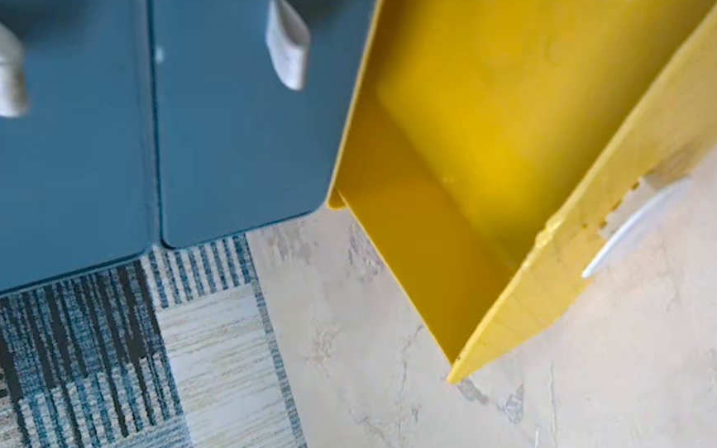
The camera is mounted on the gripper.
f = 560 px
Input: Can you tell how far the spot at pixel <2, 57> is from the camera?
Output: Around 136 millimeters.
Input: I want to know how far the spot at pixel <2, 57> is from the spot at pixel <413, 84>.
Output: Around 194 millimeters.
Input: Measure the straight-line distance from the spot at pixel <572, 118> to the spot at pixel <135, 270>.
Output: Around 539 millimeters.
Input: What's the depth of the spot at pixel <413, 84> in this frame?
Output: Around 293 millimeters.
